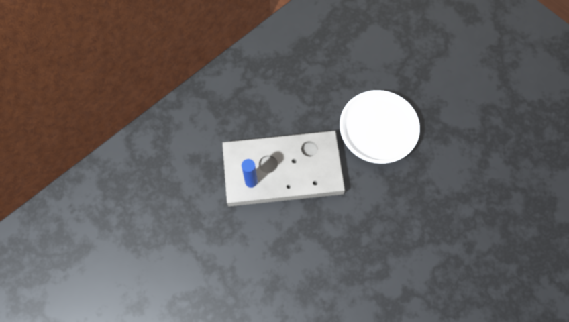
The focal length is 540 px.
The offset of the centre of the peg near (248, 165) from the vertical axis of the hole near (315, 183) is 7 cm.
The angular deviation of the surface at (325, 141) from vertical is 90 deg.
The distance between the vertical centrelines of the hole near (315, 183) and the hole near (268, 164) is 6 cm.
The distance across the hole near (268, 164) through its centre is 2 cm.
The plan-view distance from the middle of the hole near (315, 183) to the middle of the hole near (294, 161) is 4 cm.
